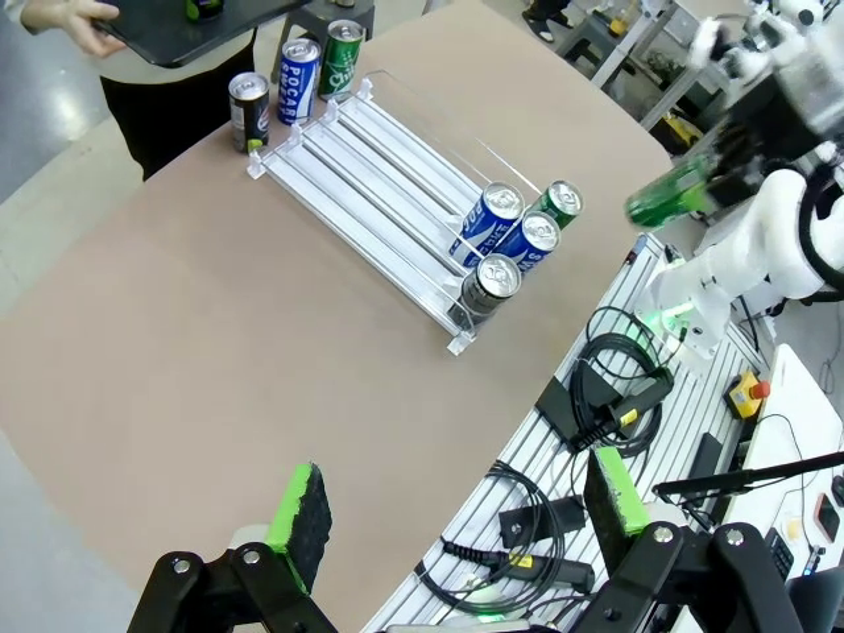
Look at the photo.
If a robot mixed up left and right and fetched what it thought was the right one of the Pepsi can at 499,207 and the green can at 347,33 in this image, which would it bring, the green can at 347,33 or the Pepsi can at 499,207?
The green can

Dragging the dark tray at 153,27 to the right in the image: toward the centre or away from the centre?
Toward the centre

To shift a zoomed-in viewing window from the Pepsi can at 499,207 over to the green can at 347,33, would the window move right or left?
Left

